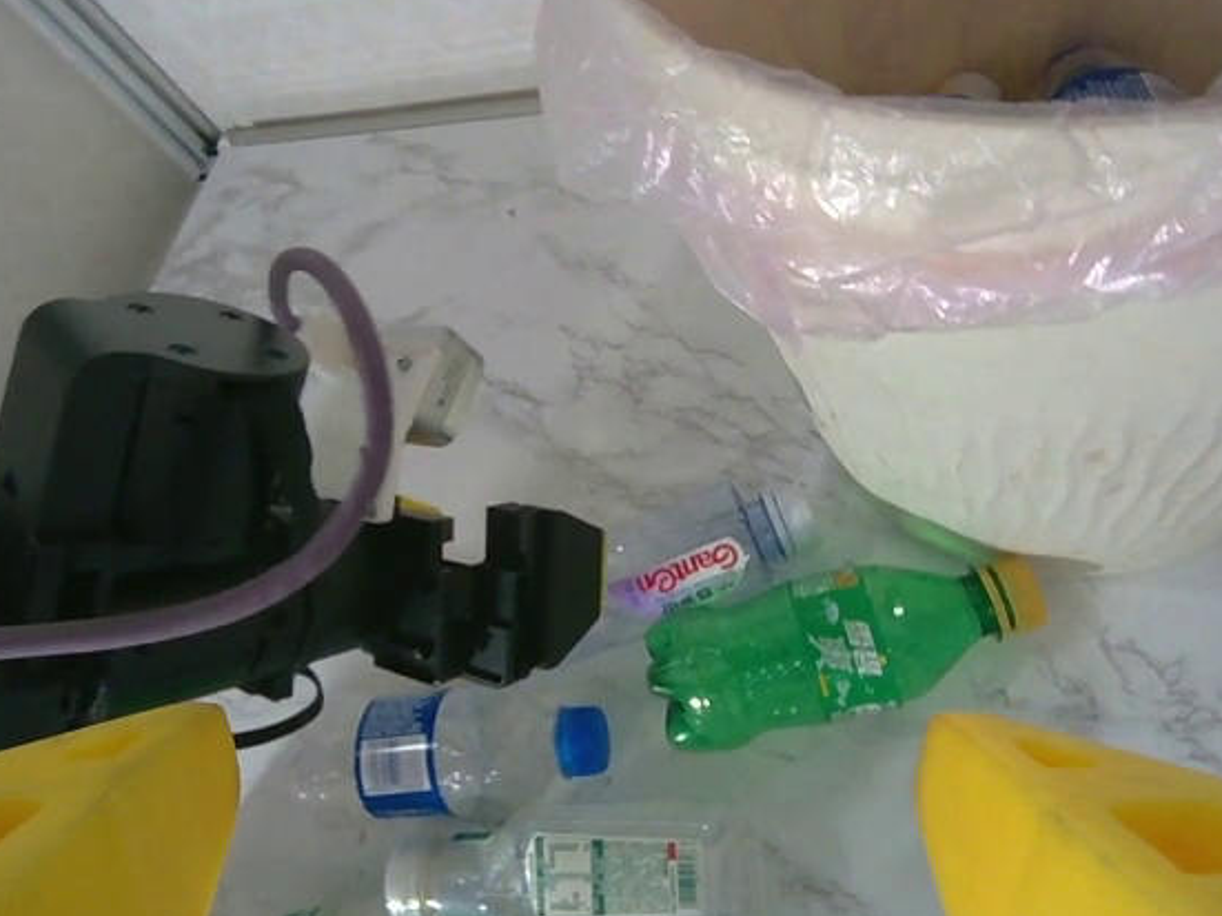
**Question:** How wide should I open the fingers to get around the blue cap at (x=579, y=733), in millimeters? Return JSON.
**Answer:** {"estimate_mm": 25}

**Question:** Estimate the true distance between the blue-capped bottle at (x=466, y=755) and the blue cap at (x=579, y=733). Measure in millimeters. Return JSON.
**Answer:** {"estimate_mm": 52}

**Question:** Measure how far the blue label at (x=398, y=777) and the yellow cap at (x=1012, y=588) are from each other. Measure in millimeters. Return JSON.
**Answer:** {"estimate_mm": 276}

